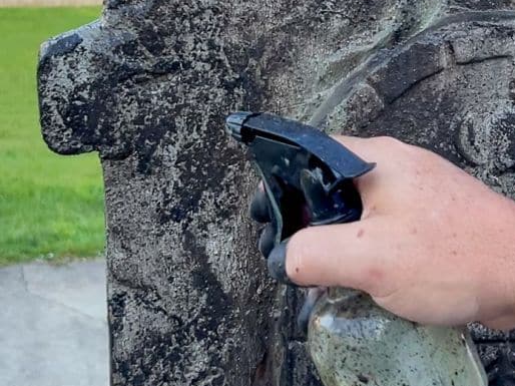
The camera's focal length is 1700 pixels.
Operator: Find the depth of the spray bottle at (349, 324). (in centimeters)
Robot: 78.8
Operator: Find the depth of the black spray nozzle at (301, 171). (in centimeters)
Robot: 76.9
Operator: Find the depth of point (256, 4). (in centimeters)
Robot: 92.3
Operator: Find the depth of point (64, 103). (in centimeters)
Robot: 90.0
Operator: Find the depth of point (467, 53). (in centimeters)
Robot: 90.7
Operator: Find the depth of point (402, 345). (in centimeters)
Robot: 78.7
